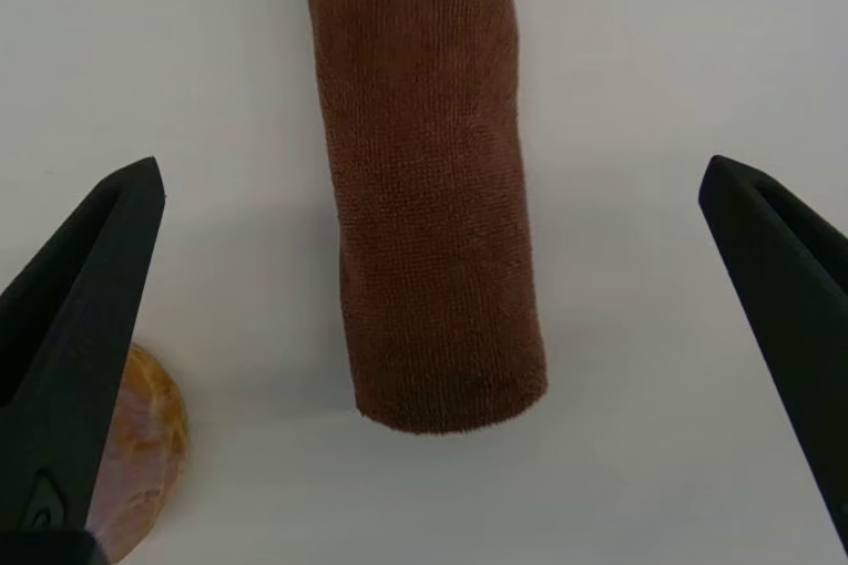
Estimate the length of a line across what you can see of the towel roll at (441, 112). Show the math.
Actual size ≈ 5.7 cm
Opposite edges: (324, 126), (517, 104)
Size in the image = √((517 - 324)² + (126 - 104)²) = 194 px
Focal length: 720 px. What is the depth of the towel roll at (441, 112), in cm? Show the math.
Depth = focal length · actual size / size in the image = 720 · 5.7 / 194 = 21.2 cm
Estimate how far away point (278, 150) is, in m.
0.247
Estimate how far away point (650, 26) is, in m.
0.237
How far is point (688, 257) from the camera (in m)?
0.239
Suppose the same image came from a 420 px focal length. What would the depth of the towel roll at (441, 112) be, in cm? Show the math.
Depth = focal length · actual size / size in the image = 420 · 5.7 / 194 = 12.3 cm
